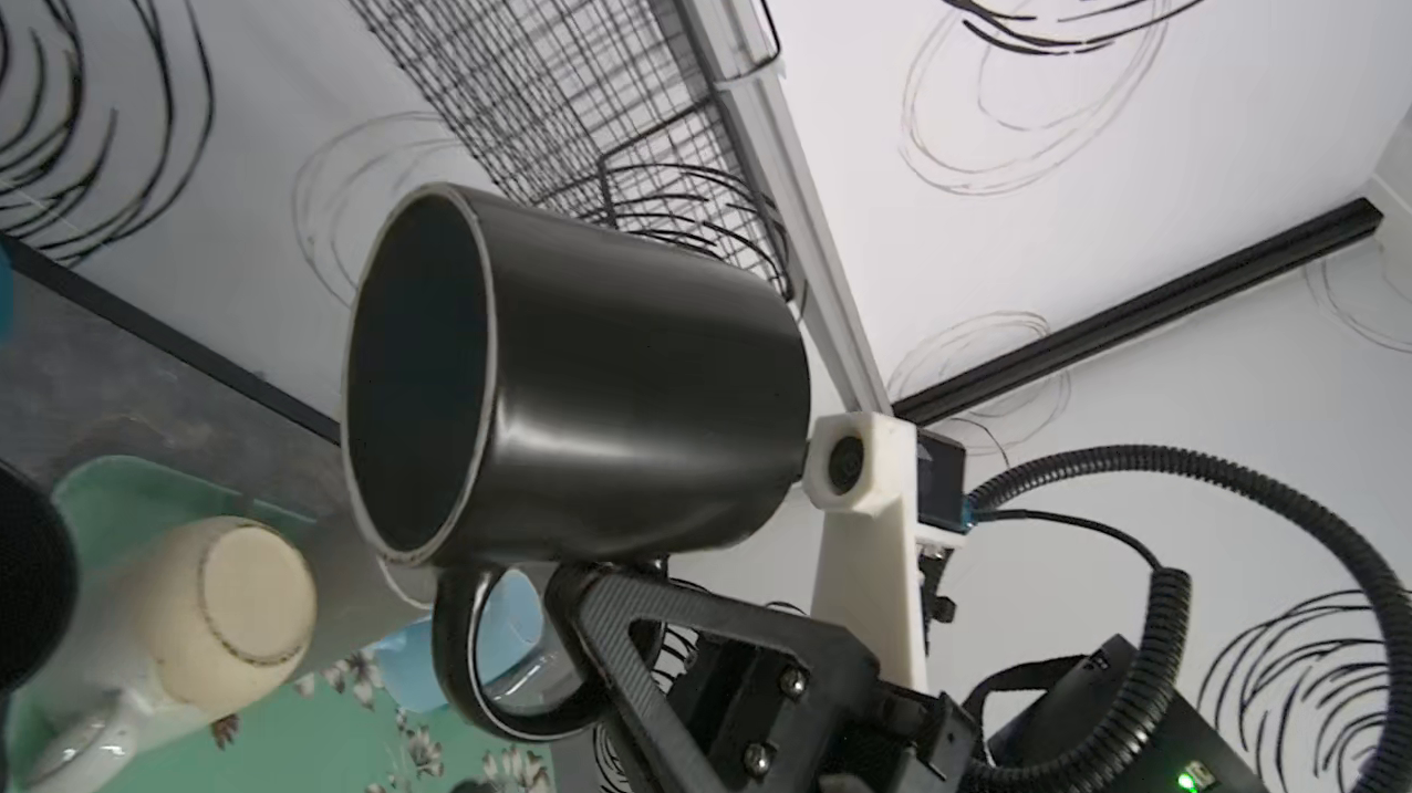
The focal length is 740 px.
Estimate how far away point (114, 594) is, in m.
0.34
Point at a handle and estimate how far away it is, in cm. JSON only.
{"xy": [459, 649], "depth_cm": 16.9}
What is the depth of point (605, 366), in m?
0.15
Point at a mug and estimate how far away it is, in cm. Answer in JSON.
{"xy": [571, 378], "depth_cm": 14.8}
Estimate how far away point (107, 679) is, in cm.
33.0
